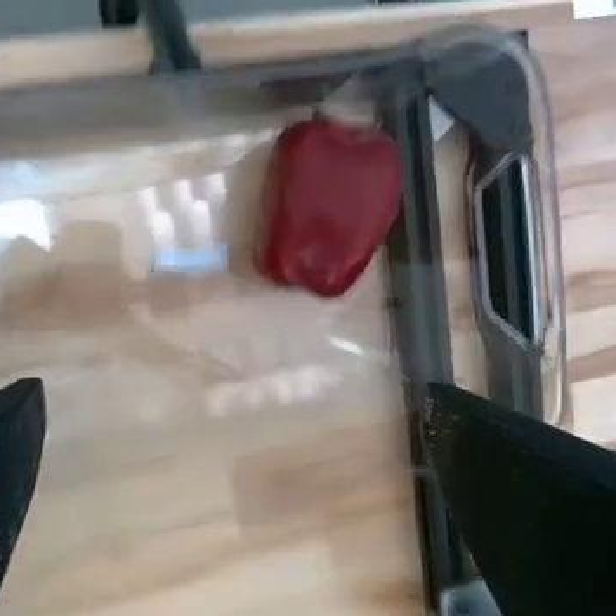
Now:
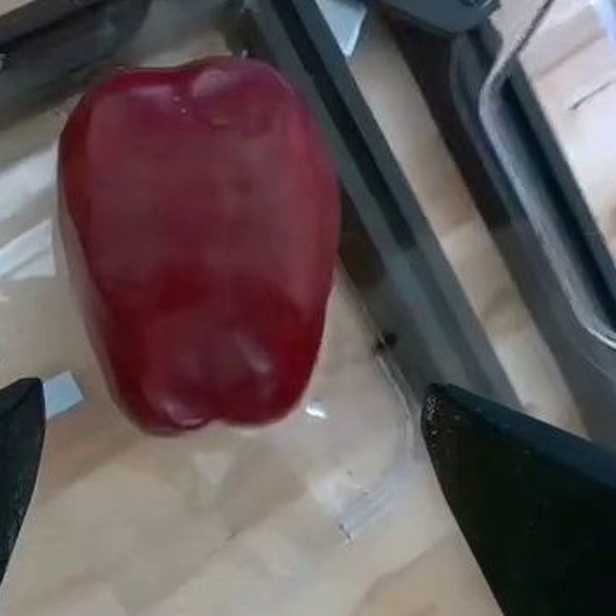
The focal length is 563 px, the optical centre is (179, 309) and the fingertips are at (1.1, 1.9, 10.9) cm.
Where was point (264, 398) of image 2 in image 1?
[329, 283]
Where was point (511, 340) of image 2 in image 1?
[463, 335]
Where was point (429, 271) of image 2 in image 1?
[430, 276]
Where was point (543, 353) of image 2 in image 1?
[479, 346]
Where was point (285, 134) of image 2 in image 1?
[385, 171]
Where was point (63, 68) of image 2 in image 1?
[289, 97]
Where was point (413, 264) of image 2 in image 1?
[425, 273]
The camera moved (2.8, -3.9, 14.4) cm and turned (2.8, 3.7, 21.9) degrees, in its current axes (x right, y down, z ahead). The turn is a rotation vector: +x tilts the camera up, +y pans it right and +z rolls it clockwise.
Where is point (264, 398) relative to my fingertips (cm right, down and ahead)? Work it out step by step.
Same point in image 1: (329, 283)
Lens distortion: small
Without the rotation = (329, 283) rotated by (-2.8, -3.7, -21.9) degrees = (276, 264)
Shift in y = 264 - 398 = -134 px
Pixels from centre = 264 - 309 = -45 px
Depth = (focal length * move down - pixels from centre * move ahead) / shift = (563 * (-3.9) - (-45) * 14.4) / (-134) = (-2195.7 - (-648)) / (-134) = -1547.7 / (-134) = 11.6 cm
Right of the camera = (x - centre x) * depth / focal length = (264 - 179) * 11.6 / 563 = 1.8 cm
Down from the camera = (y - centre y) * depth / focal length = (398 - 309) * 11.6 / 563 = 1.8 cm
From the fingertips = (right, down, depth) - fingertips = (1.8, 1.8, 11.6) - (1.1, 1.9, 10.9) = (0.7, -0.1, 0.7) cm
Would closing now pinch that exact spot? maybe
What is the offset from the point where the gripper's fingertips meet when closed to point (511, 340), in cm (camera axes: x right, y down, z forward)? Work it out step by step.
Same point in image 1: (463, 335)
Lens distortion: small
Without the rotation = (463, 335) rotated by (-2.8, -3.7, -21.9) degrees = (414, 263)
Shift in x = 414 - 511 = -97 px
Pixels from centre = 414 - 179 = 235 px
Depth = (focal length * move right - pixels from centre * move ahead) / shift = (563 * 2.8 - 235 * 14.4) / (-97) = (1576.4 - 3384) / (-97) = -1807.6 / (-97) = 18.6 cm
Right of the camera = (x - centre x) * depth / focal length = (511 - 179) * 18.6 / 563 = 11.0 cm
Down from the camera = (y - centre y) * depth / focal length = (340 - 309) * 18.6 / 563 = 1.0 cm
From the fingertips = (right, down, depth) - fingertips = (11.0, 1.0, 18.6) - (1.1, 1.9, 10.9) = (9.9, -0.9, 7.7) cm
Would closing now pinch that exact spot? no
